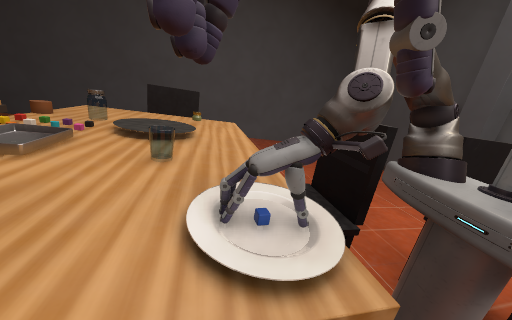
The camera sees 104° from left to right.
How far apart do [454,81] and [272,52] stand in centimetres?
311.8

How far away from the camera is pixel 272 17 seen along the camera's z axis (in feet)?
13.44

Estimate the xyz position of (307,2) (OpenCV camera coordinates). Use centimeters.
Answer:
(107.3, -328.2, 416.1)

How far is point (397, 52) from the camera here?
0.387 ft

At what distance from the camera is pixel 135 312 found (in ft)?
0.62

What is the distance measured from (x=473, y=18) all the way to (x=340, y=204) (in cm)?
370.2

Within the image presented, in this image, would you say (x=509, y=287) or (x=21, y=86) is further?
(x=21, y=86)

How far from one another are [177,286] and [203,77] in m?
4.46

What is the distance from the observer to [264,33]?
4.16 meters

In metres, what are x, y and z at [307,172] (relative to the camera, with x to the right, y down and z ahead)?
(0.773, 0.188, 2.998)

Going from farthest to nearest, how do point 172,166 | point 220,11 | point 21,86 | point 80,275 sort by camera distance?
point 21,86 → point 172,166 → point 80,275 → point 220,11

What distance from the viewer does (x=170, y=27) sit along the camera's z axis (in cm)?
7.1

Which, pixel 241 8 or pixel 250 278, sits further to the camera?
pixel 241 8

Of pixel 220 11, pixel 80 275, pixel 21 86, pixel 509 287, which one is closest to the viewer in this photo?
pixel 220 11

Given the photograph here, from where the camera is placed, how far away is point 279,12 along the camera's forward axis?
4.10m

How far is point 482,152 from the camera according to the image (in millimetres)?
1050

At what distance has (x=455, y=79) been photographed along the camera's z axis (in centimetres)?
283.5

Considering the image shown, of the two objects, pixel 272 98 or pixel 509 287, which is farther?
pixel 272 98

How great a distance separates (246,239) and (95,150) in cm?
52.7

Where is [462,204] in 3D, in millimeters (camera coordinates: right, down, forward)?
(424, 91, 410)

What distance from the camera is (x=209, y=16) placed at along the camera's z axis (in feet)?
0.35

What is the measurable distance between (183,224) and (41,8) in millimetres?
5169

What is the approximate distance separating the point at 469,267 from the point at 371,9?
1.940 ft
